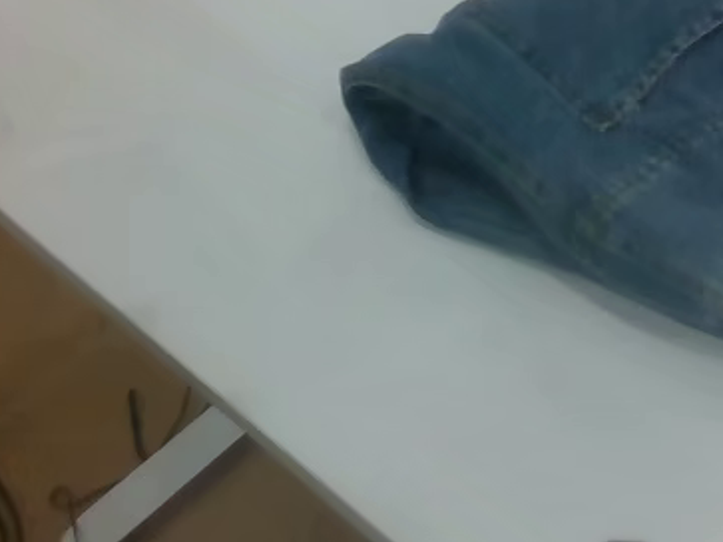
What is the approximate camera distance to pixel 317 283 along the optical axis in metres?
0.54

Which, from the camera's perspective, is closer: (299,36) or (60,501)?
(299,36)

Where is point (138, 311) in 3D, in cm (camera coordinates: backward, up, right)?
(-54.5, -1.8, -9.8)

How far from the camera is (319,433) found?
1.611 feet

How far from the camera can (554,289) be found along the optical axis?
518mm

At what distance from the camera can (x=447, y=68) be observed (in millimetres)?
591

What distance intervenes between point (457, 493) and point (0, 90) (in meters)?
0.34

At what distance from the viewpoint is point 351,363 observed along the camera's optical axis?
1.675ft

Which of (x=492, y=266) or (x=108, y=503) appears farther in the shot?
(x=108, y=503)

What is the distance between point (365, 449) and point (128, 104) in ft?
0.81

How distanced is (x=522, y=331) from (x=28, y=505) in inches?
35.76

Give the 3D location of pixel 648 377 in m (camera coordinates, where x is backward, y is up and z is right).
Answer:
(-0.485, -0.043, 0.116)

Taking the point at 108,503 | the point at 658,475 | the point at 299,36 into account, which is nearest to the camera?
the point at 658,475

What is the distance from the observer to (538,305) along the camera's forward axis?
0.52 m

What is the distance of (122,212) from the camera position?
0.58 meters

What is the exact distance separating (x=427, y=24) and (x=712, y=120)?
0.16m

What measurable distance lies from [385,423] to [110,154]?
0.706ft

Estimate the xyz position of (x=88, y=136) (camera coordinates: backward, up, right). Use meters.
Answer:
(-0.620, 0.067, -0.136)

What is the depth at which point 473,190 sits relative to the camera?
551 millimetres

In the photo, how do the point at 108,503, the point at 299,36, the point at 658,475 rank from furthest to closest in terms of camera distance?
1. the point at 108,503
2. the point at 299,36
3. the point at 658,475

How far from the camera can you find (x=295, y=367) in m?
0.51

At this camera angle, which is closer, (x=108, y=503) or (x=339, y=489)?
(x=339, y=489)

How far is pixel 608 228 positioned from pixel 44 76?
31.6 centimetres
